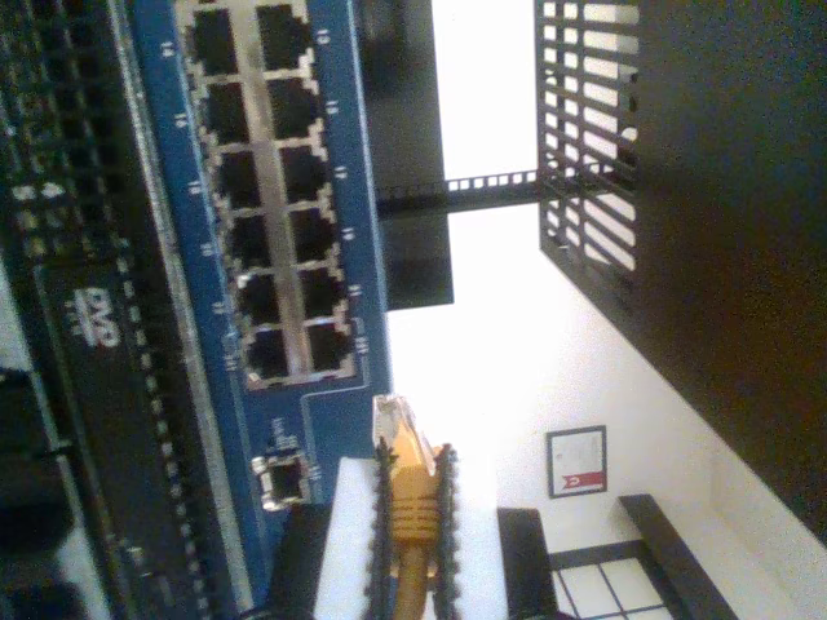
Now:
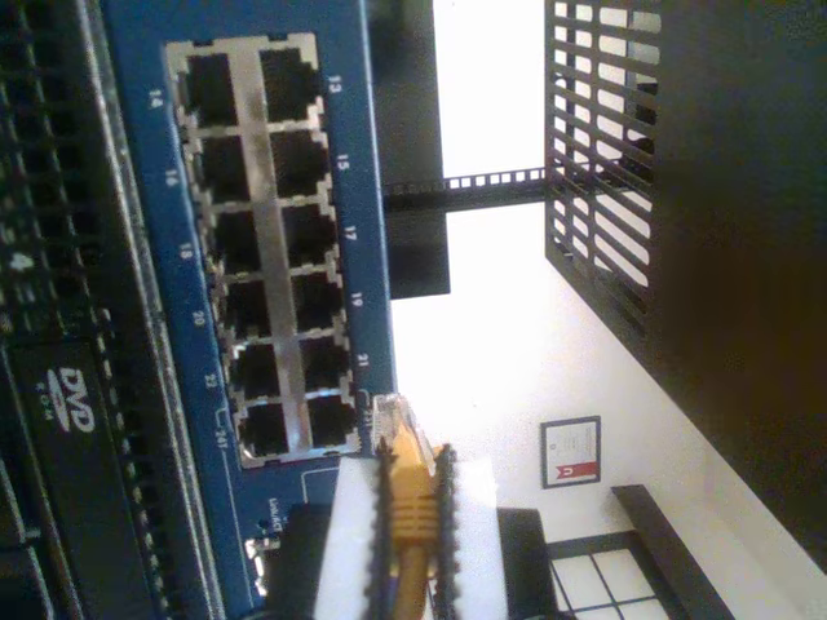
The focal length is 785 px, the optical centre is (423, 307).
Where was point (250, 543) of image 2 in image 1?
[256, 460]
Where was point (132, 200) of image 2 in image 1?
[147, 139]
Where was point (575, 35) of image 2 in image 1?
[564, 33]
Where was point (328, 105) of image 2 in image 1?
[318, 55]
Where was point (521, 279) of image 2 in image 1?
[524, 288]
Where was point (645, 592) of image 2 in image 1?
[653, 600]
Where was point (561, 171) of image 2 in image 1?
[553, 165]
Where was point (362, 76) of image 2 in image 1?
[346, 29]
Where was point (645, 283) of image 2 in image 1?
[631, 263]
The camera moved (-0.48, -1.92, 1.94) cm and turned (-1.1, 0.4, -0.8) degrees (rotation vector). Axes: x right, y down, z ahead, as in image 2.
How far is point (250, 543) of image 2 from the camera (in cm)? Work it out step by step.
In image 1: (256, 460)
Lens distortion: small
Without the rotation = (256, 460) rotated by (1.1, -0.4, 0.8) degrees = (249, 442)
Shift in y = 442 - 543 = -101 px
Pixels from centre = 442 - 307 = 135 px
Depth = (focal length * move down - pixels from centre * move ahead) / shift = (785 * (-1.92) - 135 * 1.94) / (-101) = (-1507.2 - 261.9) / (-101) = -1769.1 / (-101) = 17.5 cm
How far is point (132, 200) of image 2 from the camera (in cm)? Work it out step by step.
In image 1: (147, 139)
Lens distortion: small
Without the rotation = (147, 139) rotated by (1.1, -0.4, 0.8) degrees = (142, 119)
Shift in y = 119 - 200 = -81 px
Pixels from centre = 119 - 307 = -188 px
Depth = (focal length * move down - pixels from centre * move ahead) / shift = (785 * (-1.92) - (-188) * 1.94) / (-81) = (-1507.2 - (-364.72)) / (-81) = -1142.48 / (-81) = 14.1 cm
